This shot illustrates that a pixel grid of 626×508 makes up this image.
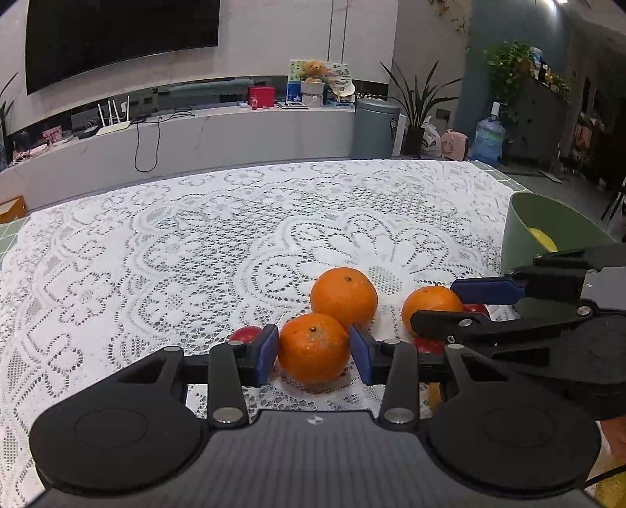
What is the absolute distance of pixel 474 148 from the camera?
2153 mm

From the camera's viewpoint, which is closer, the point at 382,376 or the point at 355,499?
the point at 355,499

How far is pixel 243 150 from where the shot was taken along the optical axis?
151.4cm

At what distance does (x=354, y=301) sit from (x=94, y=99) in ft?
6.245

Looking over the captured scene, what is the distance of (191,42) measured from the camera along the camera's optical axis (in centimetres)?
115.2

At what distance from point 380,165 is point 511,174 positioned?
2.360 m

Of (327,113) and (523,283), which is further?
(327,113)

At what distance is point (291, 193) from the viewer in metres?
0.379

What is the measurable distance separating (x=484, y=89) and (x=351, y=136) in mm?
1592

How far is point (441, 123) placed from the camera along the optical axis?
2.148 meters

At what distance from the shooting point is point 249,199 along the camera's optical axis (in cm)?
35.8

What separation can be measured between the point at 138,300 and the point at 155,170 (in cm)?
146.3

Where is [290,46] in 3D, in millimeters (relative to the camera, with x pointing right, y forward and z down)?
(-148, 1436, -1318)

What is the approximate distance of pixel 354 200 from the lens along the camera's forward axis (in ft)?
1.234

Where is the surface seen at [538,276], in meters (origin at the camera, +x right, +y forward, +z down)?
(0.137, 0.140, 0.010)

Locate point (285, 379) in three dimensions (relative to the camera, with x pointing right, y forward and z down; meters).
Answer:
(-0.018, 0.174, 0.075)

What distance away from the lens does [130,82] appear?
119.7cm

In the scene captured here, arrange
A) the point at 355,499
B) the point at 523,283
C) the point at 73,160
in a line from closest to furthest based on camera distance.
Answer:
the point at 355,499, the point at 523,283, the point at 73,160

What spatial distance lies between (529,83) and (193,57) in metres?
2.861

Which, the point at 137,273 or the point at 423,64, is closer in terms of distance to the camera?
the point at 137,273

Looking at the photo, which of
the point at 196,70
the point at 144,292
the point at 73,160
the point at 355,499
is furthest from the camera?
the point at 196,70

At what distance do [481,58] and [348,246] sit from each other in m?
2.736

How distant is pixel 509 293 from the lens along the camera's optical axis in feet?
0.511
